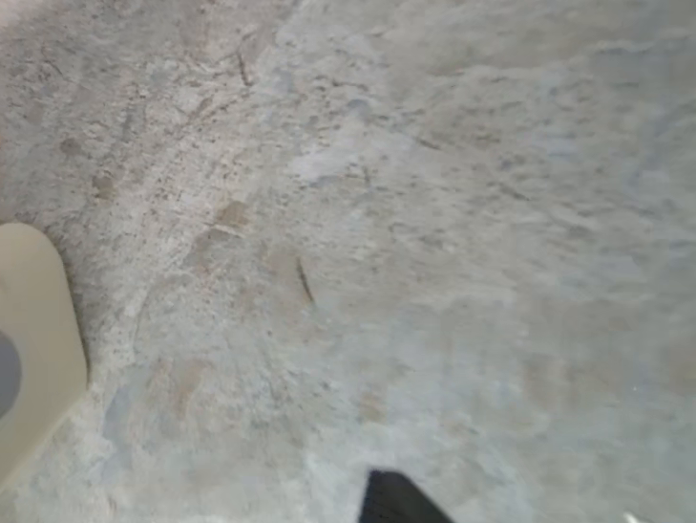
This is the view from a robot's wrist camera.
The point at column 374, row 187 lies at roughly 0.15m from the camera.
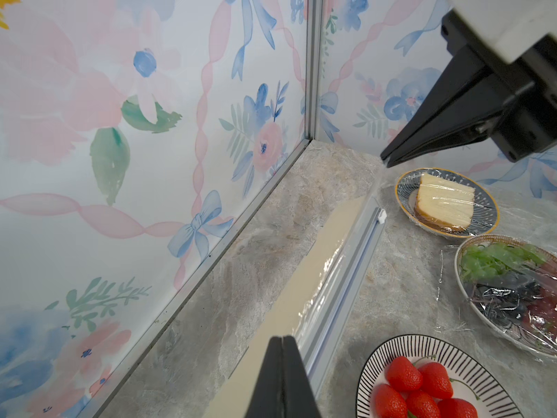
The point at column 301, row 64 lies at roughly 0.65m from the camera.
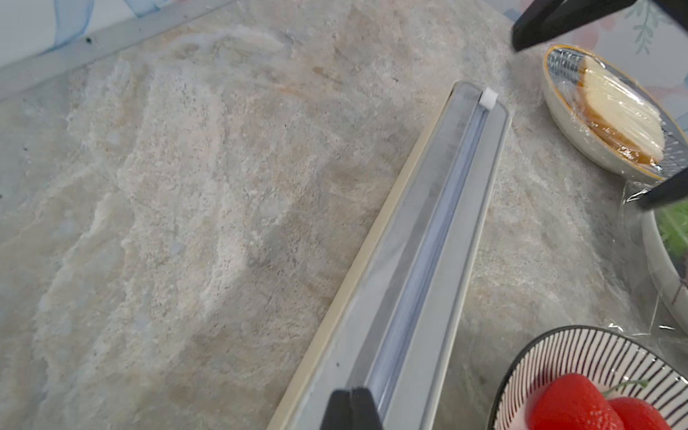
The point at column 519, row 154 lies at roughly 0.37m from the camera.
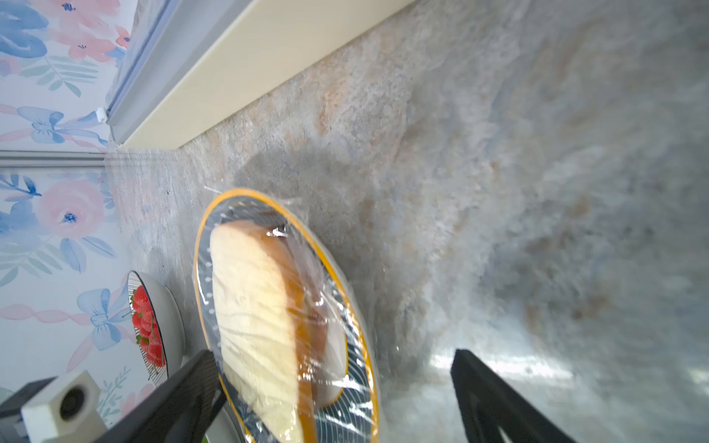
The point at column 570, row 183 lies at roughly 0.09m from the camera.
